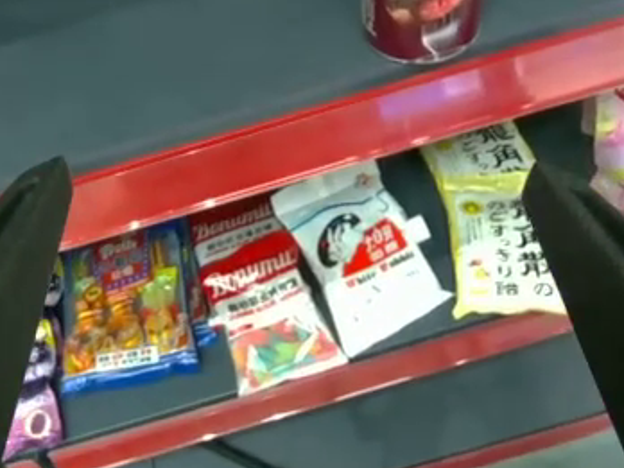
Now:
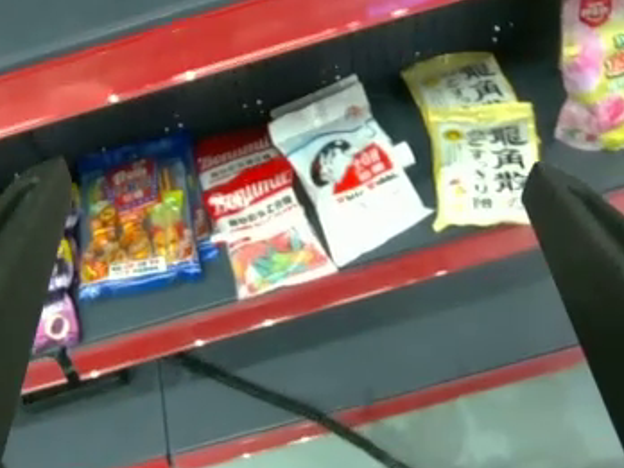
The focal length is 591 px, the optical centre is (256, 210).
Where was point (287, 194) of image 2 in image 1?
[292, 276]
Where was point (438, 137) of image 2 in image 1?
[455, 209]
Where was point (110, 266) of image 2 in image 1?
[96, 355]
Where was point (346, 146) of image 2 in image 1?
[356, 220]
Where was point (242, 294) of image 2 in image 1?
[244, 389]
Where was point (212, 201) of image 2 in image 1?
[209, 282]
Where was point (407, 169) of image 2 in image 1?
[422, 245]
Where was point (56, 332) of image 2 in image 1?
[36, 431]
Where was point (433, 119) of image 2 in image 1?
[448, 188]
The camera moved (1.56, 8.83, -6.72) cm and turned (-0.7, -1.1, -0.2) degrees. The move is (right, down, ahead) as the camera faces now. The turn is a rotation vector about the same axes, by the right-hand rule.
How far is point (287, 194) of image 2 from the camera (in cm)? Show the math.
In image 1: (292, 276)
Lens distortion: small
With the camera's turn undone = (292, 276) rotated by (0.7, 1.1, 0.2) degrees = (303, 269)
Shift in y = 269 − 194 = 75 px
Pixels from centre = 269 − 210 = 59 px
Depth = (focal length × move down − pixels from centre × move ahead) ÷ shift = (591 × 8.83 − 59 × (-6.72)) ÷ 75 = (5218.53 − (-396.48)) ÷ 75 = 5615.01 ÷ 75 = 74.9 cm
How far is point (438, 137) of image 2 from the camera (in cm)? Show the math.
In image 1: (455, 209)
Lens distortion: small
With the camera's turn undone = (455, 209) rotated by (0.7, 1.1, 0.2) degrees = (468, 202)
Shift in y = 202 − 137 = 65 px
Pixels from centre = 202 − 210 = -8 px
Depth = (focal length × move down − pixels from centre × move ahead) ÷ shift = (591 × 8.83 − (-8) × (-6.72)) ÷ 65 = (5218.53 − 53.76) ÷ 65 = 5164.77 ÷ 65 = 79.5 cm
